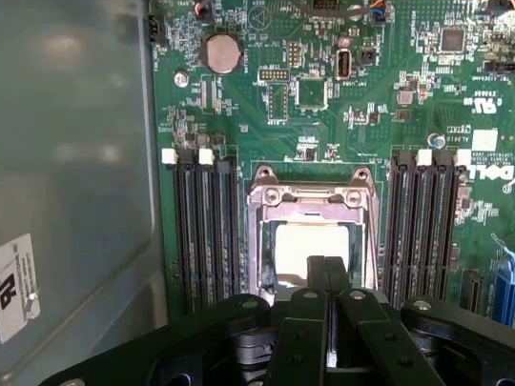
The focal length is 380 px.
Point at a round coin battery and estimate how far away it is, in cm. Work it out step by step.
Pixel: (221, 51)
Opposite edges: (223, 33), (223, 73)
Size in pixels = 73 - 33 = 40 px
True size ≈ 2.1 cm
Depth = focal length × true size / size in pixels = 380 × 2.1 / 40 = 19.9 cm
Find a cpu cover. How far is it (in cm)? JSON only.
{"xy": [307, 198], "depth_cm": 21.3}
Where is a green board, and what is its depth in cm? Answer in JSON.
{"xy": [389, 91], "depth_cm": 20.2}
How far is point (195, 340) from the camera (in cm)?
8.7
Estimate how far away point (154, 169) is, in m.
0.21
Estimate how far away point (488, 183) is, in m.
0.21
